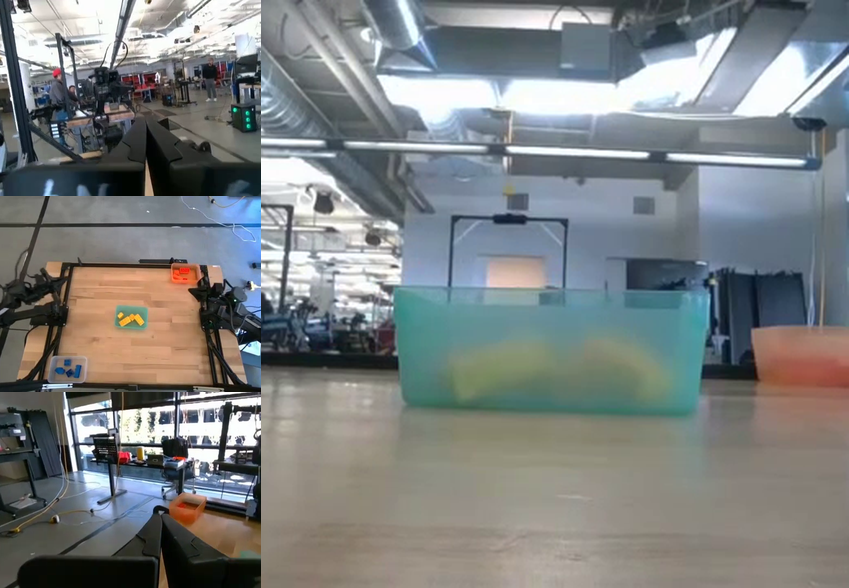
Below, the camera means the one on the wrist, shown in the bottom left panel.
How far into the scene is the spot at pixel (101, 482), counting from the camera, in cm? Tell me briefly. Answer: The camera sees the spot at pixel (101, 482) at a depth of 453.0 centimetres.
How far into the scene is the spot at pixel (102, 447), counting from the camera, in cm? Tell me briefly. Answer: The camera sees the spot at pixel (102, 447) at a depth of 274.0 centimetres.
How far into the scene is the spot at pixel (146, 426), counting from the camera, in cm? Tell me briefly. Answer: The camera sees the spot at pixel (146, 426) at a depth of 375.2 centimetres.
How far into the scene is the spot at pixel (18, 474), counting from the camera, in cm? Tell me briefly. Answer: The camera sees the spot at pixel (18, 474) at a depth of 483.2 centimetres.
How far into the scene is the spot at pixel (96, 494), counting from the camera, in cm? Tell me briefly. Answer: The camera sees the spot at pixel (96, 494) at a depth of 379.8 centimetres.
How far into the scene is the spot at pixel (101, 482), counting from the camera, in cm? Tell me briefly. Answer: The camera sees the spot at pixel (101, 482) at a depth of 453.8 centimetres.
